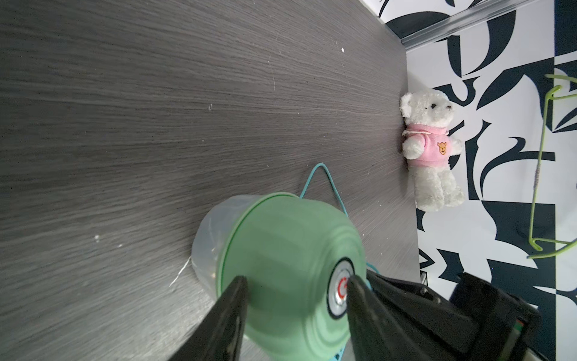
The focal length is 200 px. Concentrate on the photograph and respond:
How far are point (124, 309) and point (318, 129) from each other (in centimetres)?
25.2

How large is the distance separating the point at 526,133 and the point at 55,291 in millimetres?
844

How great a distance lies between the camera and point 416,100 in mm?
547

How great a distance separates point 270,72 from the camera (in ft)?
0.725

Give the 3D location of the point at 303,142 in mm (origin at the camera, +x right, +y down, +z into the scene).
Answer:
(13, -38, 260)

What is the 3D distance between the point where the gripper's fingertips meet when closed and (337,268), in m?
0.023

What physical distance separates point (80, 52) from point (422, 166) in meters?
0.636

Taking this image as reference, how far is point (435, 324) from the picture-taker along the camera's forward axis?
0.132 metres

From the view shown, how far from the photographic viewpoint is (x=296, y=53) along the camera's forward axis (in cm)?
25.3

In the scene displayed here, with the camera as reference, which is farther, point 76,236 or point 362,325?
point 76,236

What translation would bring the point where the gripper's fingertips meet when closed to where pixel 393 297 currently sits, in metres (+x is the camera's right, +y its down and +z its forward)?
(0.071, 0.032, 0.048)

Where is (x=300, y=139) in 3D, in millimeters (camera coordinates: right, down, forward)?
(8, -40, 254)

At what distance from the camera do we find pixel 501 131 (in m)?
0.545

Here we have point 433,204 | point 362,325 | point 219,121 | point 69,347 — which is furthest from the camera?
point 433,204

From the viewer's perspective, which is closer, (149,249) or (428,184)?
(149,249)

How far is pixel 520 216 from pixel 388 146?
1.388ft

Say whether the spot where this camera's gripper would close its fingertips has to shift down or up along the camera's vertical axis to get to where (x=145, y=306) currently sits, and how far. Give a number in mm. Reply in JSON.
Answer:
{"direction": "down", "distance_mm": 33}

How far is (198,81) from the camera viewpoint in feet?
0.541

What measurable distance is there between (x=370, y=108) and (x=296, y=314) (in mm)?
405

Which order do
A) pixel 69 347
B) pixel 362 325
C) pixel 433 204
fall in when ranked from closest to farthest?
pixel 362 325 < pixel 69 347 < pixel 433 204

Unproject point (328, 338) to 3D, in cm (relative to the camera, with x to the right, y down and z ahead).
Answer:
(1.7, 7.3, 9.5)

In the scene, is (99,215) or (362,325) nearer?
(362,325)

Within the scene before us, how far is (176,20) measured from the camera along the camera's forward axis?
15.3cm

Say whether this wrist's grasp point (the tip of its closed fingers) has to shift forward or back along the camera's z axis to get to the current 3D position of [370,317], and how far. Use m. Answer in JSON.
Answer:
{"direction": "back", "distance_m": 0.026}

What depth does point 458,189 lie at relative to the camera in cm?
56.0

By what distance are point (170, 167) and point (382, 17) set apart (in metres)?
0.628

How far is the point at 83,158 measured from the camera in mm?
116
